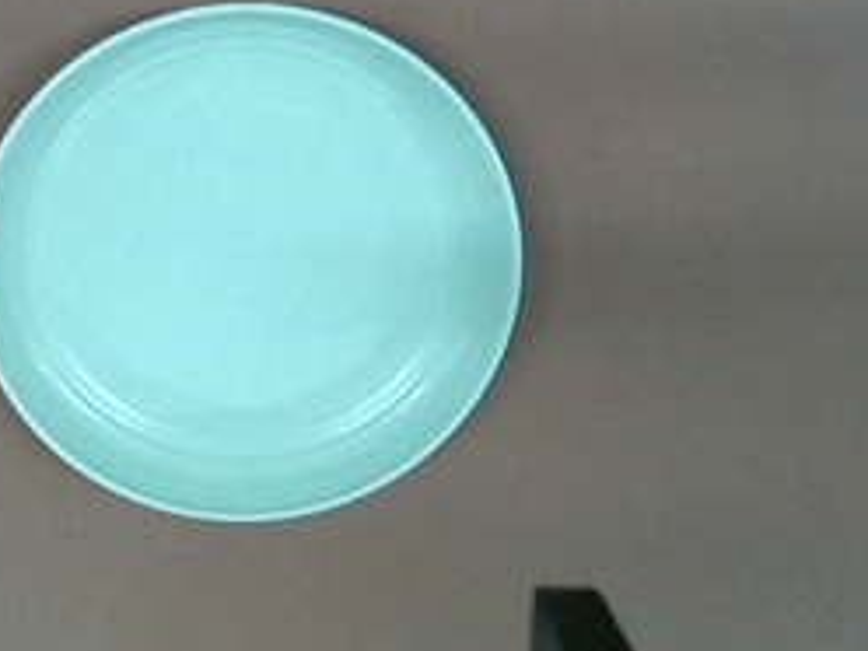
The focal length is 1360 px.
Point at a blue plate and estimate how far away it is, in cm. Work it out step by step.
Location: (246, 232)
Edge pixels: (245, 5), (245, 519)
Apparent span = 519 - 5 = 514 px
Physical span ≈ 19.6 cm
Depth = focal length · physical span / apparent span = 1360 · 19.6 / 514 = 51.9 cm
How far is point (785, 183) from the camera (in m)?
0.508
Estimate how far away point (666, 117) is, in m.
0.501
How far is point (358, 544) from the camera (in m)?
0.545
